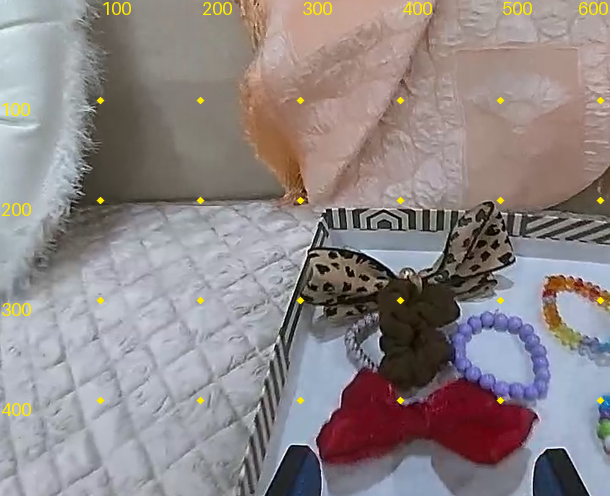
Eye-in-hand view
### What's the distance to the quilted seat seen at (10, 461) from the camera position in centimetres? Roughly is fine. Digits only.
29

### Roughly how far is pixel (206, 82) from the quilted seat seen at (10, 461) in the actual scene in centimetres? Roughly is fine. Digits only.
36

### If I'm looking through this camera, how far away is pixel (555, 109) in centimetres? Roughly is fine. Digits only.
35

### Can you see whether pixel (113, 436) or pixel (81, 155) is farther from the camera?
pixel (81, 155)

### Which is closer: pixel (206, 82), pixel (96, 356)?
pixel (96, 356)

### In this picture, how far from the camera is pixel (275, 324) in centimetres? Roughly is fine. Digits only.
35

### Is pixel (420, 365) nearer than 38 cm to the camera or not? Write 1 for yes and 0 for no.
1

